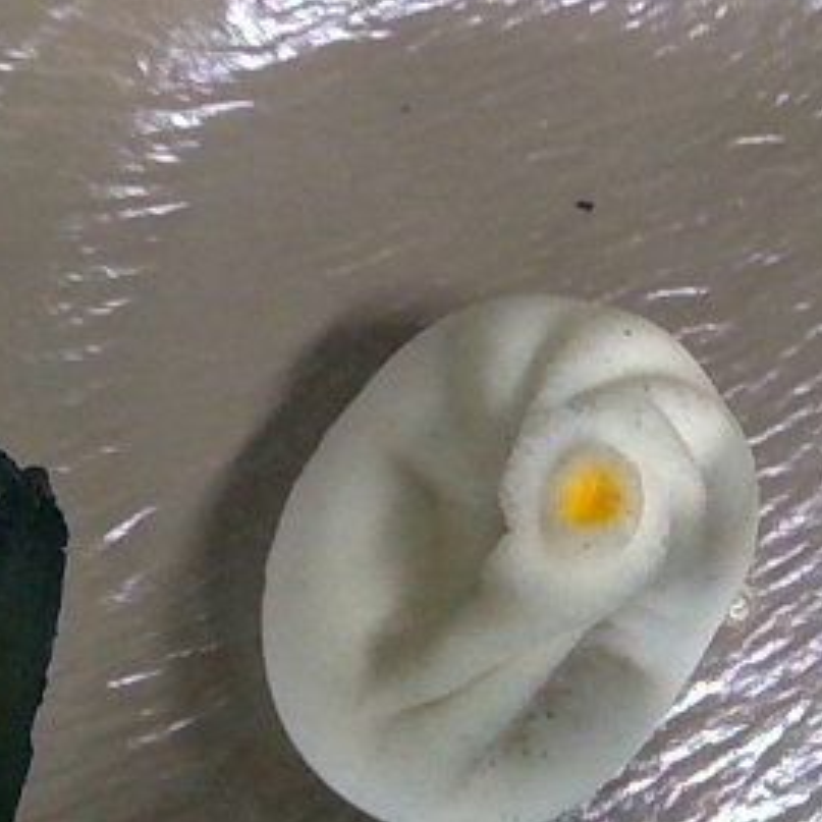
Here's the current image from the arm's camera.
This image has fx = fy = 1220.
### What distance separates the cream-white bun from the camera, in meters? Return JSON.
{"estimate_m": 0.11}

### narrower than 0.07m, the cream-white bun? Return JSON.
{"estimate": true}

